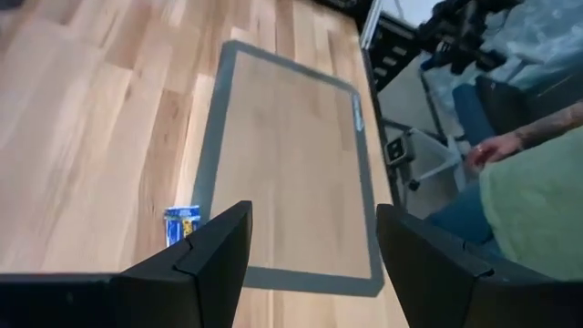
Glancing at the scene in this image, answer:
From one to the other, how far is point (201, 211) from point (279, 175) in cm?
13.3

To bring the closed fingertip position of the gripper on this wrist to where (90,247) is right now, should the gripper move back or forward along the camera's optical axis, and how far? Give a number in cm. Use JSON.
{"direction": "forward", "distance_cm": 20.2}

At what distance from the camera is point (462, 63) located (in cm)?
76.8

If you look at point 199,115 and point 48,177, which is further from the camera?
point 199,115

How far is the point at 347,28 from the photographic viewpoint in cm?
77.3

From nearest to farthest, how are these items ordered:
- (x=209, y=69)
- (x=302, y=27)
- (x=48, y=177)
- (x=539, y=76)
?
(x=48, y=177) → (x=209, y=69) → (x=302, y=27) → (x=539, y=76)

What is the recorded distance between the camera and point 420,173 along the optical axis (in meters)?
2.294

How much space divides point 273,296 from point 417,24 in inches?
37.14

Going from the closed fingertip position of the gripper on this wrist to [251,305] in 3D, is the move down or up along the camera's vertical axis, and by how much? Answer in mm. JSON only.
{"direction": "down", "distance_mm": 149}

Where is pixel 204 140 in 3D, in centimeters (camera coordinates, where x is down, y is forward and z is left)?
(-3.8, 43.1, 13.0)

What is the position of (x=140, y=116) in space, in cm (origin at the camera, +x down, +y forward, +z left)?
(-6.9, 40.5, 21.1)

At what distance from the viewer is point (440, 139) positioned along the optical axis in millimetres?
2655

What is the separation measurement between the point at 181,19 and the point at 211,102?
0.184 meters

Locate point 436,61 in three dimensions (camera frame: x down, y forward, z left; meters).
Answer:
(-0.289, 0.807, -0.394)

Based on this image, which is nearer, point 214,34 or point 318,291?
point 318,291

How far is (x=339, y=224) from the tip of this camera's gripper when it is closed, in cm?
37.1

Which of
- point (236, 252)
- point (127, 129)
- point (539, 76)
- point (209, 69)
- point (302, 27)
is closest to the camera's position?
point (236, 252)

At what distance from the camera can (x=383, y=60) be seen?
945 millimetres

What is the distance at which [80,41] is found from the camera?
41.7cm

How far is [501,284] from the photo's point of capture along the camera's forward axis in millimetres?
52

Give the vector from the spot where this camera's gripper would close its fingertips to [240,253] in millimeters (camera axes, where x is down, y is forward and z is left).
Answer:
(7, -22, 26)

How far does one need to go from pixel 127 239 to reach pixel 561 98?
250.2 cm

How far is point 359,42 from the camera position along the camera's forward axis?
30.19 inches

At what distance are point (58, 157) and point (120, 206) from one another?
9.0 centimetres

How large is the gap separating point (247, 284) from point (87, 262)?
0.174 meters

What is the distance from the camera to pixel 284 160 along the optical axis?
0.479m
